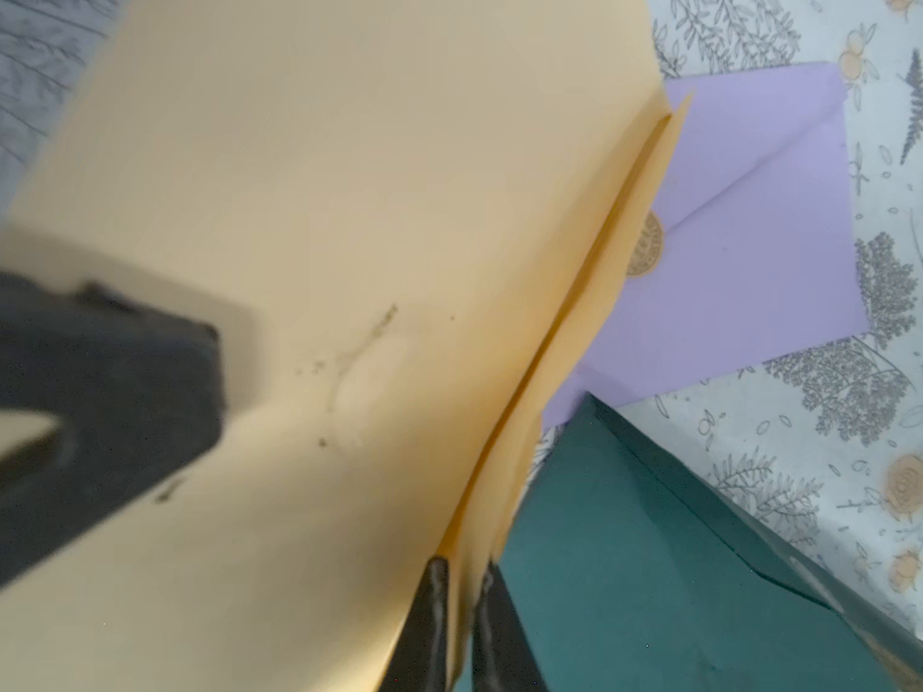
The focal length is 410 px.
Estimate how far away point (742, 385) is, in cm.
17.1
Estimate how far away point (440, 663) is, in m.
0.067
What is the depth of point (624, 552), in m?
0.158
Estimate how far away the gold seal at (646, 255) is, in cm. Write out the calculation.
True span ≈ 2.2 cm
Endpoints: (638, 277), (659, 220)
Apparent span = √((659 − 638)² + (277 − 220)²) = 61 px
Depth = focal length × true span / apparent span = 410 × 2.2 / 61 = 14.8 cm
